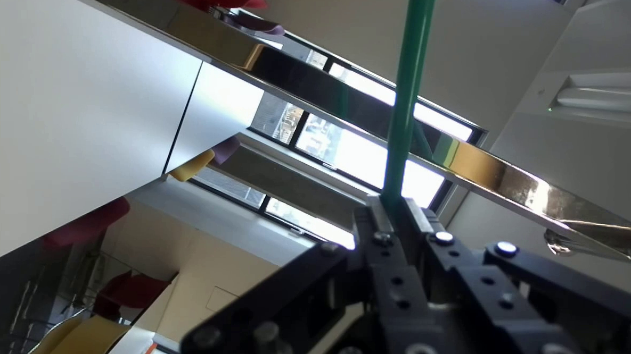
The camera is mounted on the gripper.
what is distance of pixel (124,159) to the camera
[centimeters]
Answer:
137.6 centimeters
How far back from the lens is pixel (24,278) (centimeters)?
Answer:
255.1 centimeters
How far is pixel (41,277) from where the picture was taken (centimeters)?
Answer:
274.7 centimeters
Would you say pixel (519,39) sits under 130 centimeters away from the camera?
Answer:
No
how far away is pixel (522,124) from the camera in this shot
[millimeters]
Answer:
2223 millimeters
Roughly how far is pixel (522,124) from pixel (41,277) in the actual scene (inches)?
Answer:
138.6 inches
